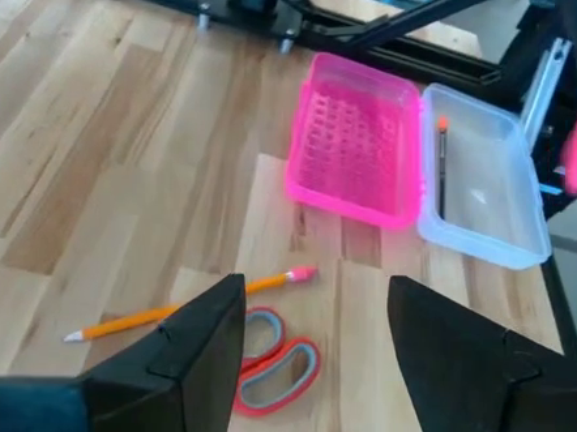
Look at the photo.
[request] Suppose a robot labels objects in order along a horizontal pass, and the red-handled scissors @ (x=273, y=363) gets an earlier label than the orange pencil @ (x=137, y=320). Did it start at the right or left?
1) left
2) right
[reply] 2)
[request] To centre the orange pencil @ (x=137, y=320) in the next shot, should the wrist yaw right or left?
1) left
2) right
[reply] 1)
